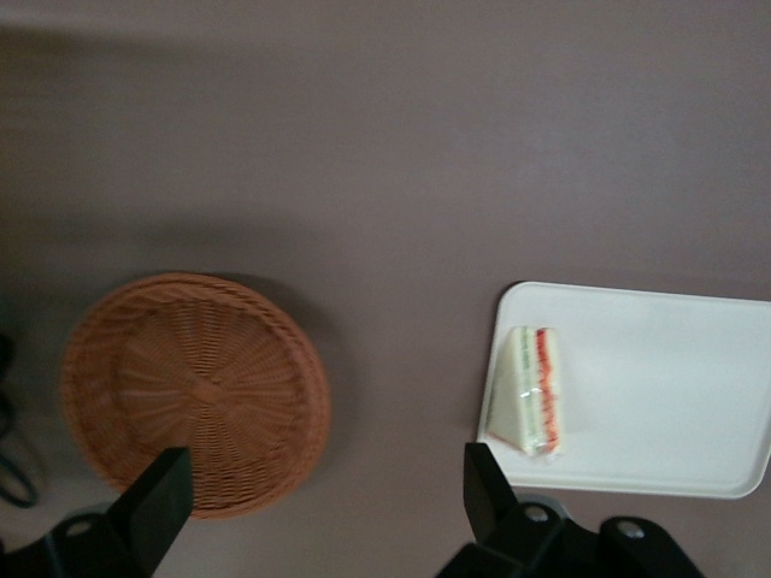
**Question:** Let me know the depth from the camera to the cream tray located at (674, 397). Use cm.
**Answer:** 57.5 cm.

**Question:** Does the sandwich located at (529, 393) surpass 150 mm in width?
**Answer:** Nope.

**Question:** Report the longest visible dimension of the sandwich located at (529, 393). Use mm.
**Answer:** 143 mm.

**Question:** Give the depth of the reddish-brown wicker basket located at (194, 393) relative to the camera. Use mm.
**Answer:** 549 mm.

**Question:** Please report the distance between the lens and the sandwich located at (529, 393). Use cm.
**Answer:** 53.2 cm.

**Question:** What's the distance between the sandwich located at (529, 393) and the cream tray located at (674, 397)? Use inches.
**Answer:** 7.8 in.

